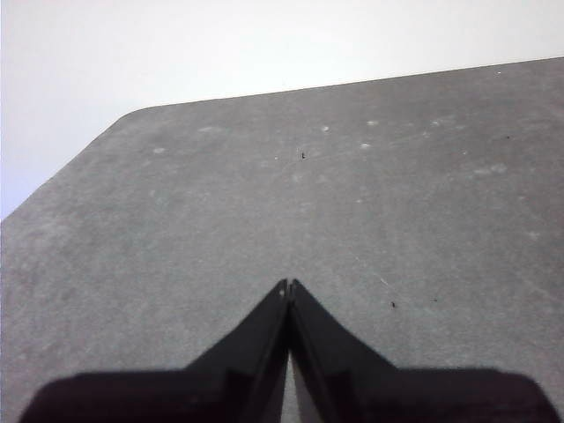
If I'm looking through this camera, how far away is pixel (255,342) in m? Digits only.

0.090

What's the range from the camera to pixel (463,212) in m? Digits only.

0.347

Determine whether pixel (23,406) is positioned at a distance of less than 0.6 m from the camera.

Yes.

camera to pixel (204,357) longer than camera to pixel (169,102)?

No.

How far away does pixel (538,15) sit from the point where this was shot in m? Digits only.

0.633

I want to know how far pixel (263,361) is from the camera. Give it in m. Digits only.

0.085

